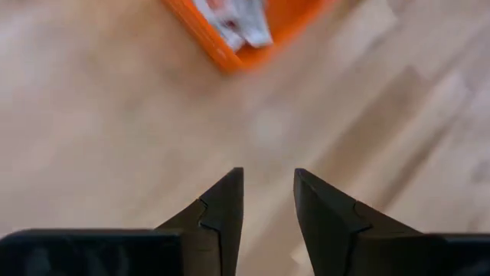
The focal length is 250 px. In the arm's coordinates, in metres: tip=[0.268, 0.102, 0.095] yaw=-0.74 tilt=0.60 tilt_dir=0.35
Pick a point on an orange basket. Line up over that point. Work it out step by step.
Orange basket: at (289, 14)
Where the gripper would land: (224, 184)
Offset right in the picture ≈ 0.053 m
Offset up in the picture ≈ 0.149 m
Picture right, in the arm's axes = (cos(yaw), sin(yaw)) = (cos(-0.74), sin(-0.74)) = (0.738, -0.674)
Picture up, in the arm's axes = (-sin(yaw), cos(yaw)) = (0.674, 0.738)
Move = offset right · picture right + offset up · picture up = 0.053 · (0.738, -0.674) + 0.149 · (0.674, 0.738) = (0.140, 0.074) m
Goal = tip + move = (0.268, 0.102) + (0.140, 0.074) = (0.408, 0.176) m
Distance to move = √(0.140² + 0.074²) = 0.158 m
Already lined up (within 0.02 m)? 0.158 ≥ 0.02, so no
